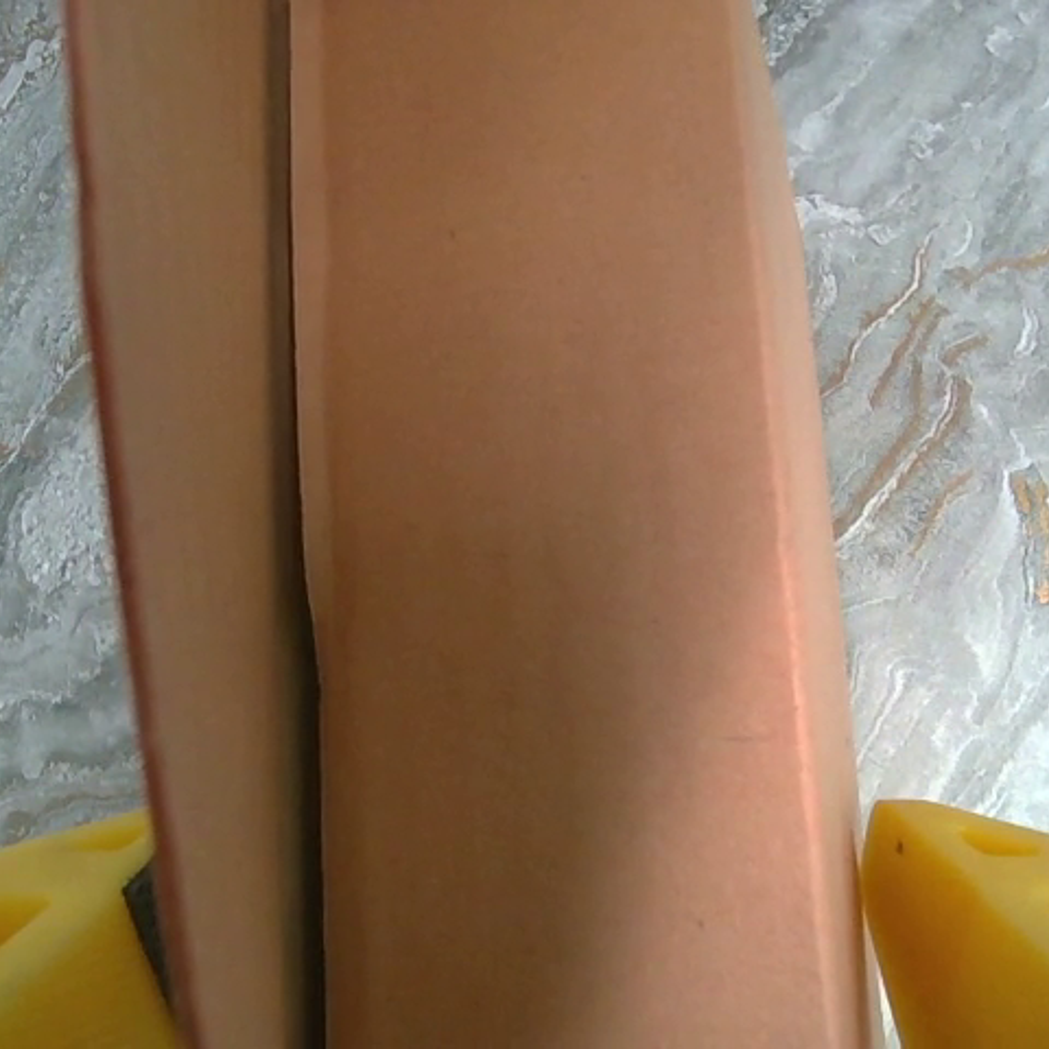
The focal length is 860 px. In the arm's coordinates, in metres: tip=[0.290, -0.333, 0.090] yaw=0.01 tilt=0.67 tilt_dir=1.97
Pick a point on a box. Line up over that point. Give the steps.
Box: pixel (547, 547)
Spot straight below the gripper: (547, 848)
Offset right in the image ≈ 0.008 m
Offset up in the image ≈ 0.029 m
Image right, in the arm's axes = (cos(yaw), sin(yaw)) = (cos(0.01), sin(0.01)) = (1.000, 0.010)
Image up, in the arm's axes = (-sin(yaw), cos(yaw)) = (-0.010, 1.000)
Move = offset right × image right + offset up × image up = 0.008 × (1.000, 0.010) + 0.029 × (-0.010, 1.000) = (0.008, 0.029) m
Target = tip + move = (0.290, -0.333) + (0.008, 0.029) = (0.298, -0.304) m
Distance to move = √(0.008² + 0.029²) = 0.030 m
Lined up to begin with (within 0.02 m)? 0.030 ≥ 0.02, so no
